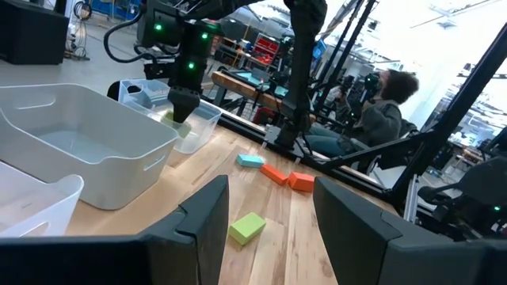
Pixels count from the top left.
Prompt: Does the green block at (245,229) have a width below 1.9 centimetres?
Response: Nope.

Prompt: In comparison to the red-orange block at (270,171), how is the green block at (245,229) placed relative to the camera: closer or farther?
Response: Closer.

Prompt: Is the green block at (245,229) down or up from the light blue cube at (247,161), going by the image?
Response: Down.

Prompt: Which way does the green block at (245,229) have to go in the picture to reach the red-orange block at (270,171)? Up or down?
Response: Up.

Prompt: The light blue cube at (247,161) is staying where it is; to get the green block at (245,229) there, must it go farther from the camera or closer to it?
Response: Farther.

